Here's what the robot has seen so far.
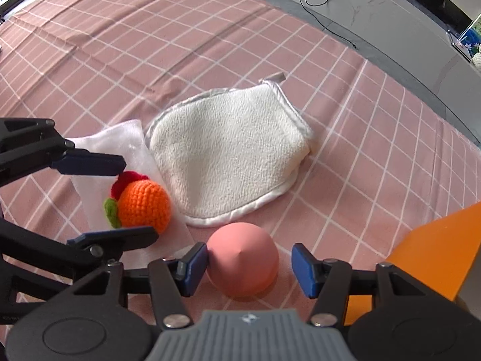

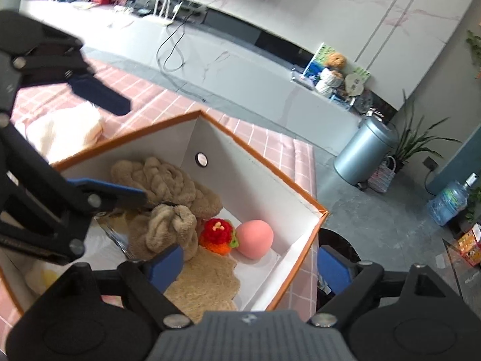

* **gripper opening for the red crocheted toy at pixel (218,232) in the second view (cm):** 4
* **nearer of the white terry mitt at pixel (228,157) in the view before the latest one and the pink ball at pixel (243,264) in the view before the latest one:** pink ball
